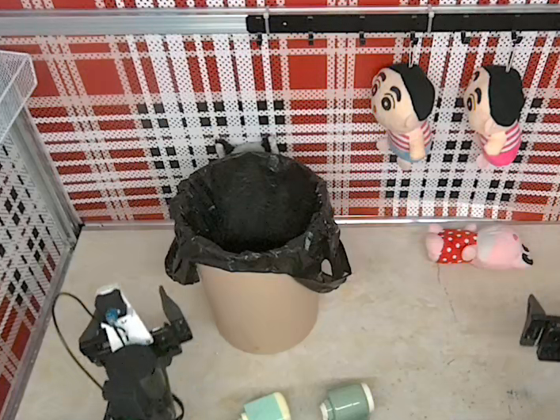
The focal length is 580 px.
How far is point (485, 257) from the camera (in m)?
1.109
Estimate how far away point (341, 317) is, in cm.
109.0
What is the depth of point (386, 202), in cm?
127.1
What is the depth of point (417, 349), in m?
1.051
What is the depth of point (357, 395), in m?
0.899
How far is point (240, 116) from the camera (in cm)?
108.8
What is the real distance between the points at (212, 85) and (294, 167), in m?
0.240
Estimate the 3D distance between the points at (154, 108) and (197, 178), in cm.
24.4
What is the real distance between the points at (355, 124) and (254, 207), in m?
0.272
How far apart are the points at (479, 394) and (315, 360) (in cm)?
28.7
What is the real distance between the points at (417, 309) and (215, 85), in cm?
54.7
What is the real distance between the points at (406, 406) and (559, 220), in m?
0.590
